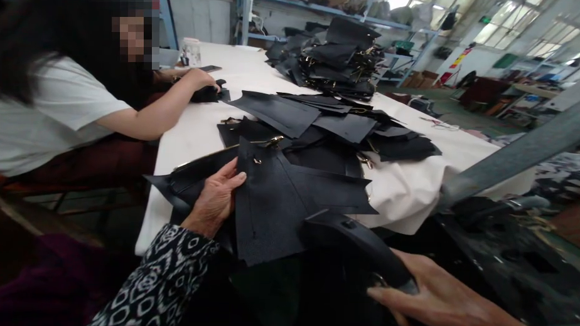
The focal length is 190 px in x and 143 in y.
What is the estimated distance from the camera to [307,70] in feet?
3.642

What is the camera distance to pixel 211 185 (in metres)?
0.310

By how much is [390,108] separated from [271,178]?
3.217 ft

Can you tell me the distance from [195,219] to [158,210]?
0.112 m

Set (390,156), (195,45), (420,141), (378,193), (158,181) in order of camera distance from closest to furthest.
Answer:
(158,181), (378,193), (390,156), (420,141), (195,45)

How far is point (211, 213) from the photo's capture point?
0.291 m

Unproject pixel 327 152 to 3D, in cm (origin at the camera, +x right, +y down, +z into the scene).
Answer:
(9.8, -3.7, 51.4)

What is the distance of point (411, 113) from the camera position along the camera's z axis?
1039 mm

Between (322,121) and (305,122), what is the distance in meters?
0.054

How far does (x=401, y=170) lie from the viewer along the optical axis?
1.769 feet

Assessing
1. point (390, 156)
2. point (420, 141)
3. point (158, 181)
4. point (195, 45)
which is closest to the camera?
point (158, 181)

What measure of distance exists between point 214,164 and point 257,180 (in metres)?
0.101

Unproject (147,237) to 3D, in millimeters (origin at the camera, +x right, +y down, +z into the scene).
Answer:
(-218, 149, 307)

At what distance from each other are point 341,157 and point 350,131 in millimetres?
96

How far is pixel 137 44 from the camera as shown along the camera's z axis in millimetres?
536

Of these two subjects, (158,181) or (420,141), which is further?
(420,141)

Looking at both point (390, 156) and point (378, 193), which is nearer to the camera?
point (378, 193)

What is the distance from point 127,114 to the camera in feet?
1.535

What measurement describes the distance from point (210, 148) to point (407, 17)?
16.122ft

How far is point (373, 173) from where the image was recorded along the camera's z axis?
523mm

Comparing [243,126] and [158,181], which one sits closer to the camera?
[158,181]

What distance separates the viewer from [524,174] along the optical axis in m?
0.798

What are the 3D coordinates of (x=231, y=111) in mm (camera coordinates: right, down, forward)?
(-209, -248, 674)
